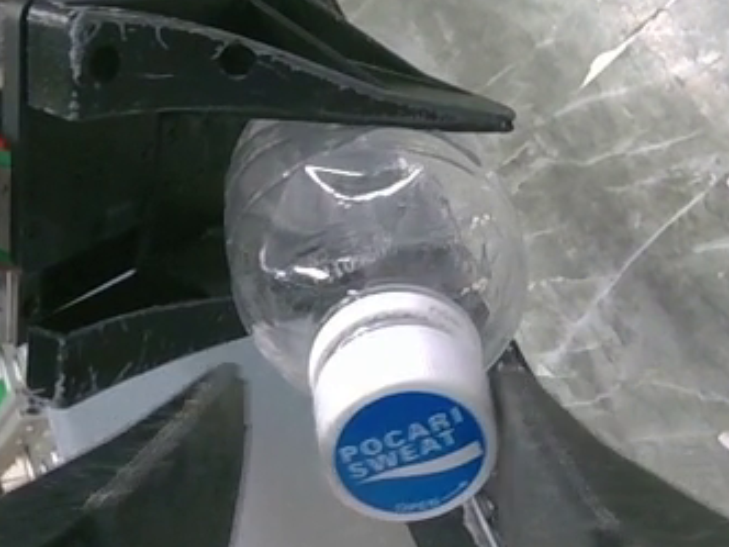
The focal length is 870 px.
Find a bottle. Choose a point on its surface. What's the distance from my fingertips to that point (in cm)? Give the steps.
Where the fingertips would meet: pixel (369, 382), depth ≈ 14.9 cm
Bottle: pixel (376, 255), depth ≈ 18.0 cm
Ahead = object depth - fingertip depth = 18.0 - 14.9 = 3.1 cm
Right of the fingertips ≈ 0.0 cm
Down from the fingertips ≈ -2.2 cm
Straight-line distance = √(ahead² + right² + down²) = √(3.1² + 0.0² + (-2.2)²) = 3.8 cm
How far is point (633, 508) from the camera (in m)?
0.08
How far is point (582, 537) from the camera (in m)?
0.07
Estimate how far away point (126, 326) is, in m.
0.21
